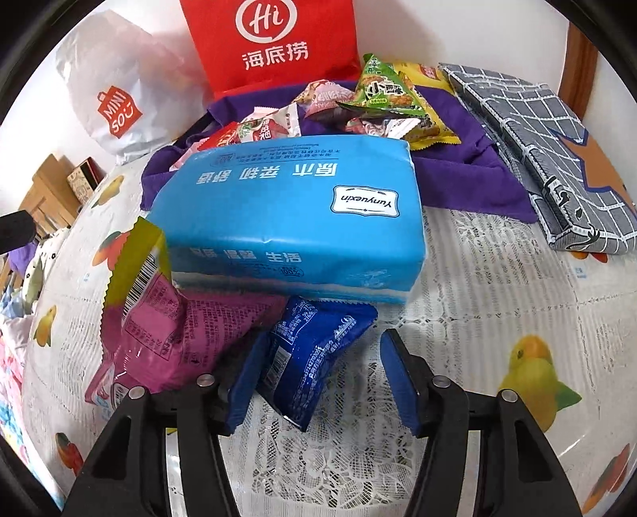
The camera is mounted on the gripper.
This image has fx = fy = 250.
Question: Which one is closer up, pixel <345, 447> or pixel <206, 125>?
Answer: pixel <345, 447>

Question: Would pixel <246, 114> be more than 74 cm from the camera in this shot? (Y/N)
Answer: N

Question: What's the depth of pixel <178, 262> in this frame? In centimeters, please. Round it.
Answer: 12 cm

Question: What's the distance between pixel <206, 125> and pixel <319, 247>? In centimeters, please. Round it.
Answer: 31 cm

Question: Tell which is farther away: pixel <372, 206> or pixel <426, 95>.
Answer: pixel <426, 95>

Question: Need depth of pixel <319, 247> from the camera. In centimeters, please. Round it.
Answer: 9 cm

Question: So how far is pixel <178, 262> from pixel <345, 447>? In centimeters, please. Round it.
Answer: 13 cm

